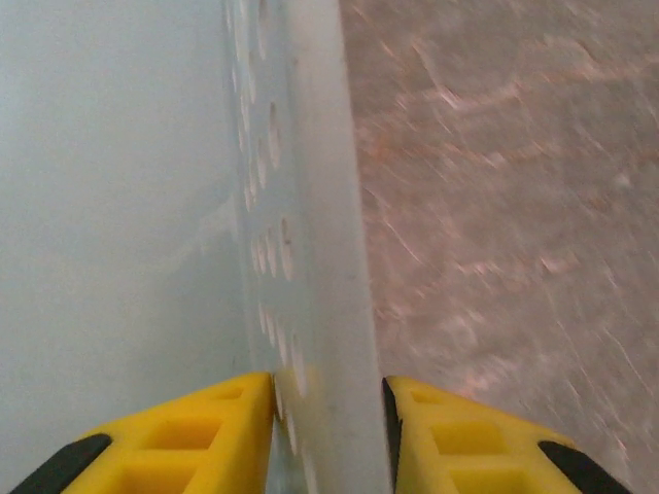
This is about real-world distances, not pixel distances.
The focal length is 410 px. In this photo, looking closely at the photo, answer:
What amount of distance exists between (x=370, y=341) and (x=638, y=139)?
0.146m

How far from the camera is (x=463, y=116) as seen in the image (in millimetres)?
132

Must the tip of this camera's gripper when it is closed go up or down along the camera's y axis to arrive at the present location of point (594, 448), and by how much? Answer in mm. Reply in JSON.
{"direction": "down", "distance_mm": 34}

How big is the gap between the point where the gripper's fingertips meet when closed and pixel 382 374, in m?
0.034

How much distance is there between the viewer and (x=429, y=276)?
127 mm

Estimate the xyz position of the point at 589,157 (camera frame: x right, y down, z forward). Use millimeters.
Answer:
(92, -31, 139)

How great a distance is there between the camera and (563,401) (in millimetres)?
135

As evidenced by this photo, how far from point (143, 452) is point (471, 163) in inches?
4.69

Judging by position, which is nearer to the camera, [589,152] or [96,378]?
[96,378]

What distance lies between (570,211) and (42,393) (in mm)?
169

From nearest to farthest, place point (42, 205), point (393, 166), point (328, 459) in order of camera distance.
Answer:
point (328, 459) < point (42, 205) < point (393, 166)

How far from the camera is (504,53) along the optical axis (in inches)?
5.31

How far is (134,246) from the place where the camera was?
0.111 m

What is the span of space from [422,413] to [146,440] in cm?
4.7

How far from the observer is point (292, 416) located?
7.7cm

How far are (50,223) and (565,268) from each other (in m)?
0.157

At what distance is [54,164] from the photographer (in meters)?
0.106

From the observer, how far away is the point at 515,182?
134mm

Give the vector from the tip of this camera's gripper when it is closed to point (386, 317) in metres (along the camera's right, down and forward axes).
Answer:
(0.018, -0.014, 0.030)

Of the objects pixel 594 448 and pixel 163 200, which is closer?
pixel 163 200

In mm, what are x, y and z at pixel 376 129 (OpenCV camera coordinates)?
(16, -37, 125)

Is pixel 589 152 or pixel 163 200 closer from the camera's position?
pixel 163 200

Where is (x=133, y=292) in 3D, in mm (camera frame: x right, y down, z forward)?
(-53, 12, 111)

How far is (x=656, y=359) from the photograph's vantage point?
142 mm

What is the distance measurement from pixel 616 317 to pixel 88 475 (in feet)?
0.518

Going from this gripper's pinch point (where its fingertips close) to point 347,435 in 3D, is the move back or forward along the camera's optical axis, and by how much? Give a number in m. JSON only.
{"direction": "back", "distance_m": 0.037}

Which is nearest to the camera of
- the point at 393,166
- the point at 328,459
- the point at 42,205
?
the point at 328,459
